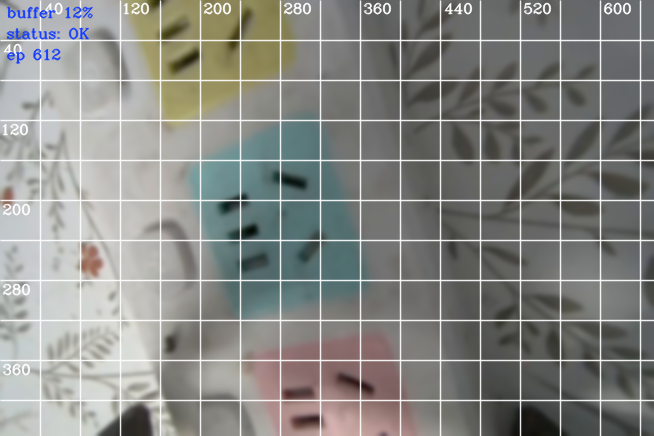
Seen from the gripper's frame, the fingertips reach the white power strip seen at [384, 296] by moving 0.011 meters right, 0.043 meters up and 0.005 meters back.
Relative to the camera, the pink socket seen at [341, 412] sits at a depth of 0.076 meters.
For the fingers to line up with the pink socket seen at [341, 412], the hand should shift 0.003 meters right.
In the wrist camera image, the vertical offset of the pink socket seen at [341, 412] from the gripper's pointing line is 0.019 meters up.
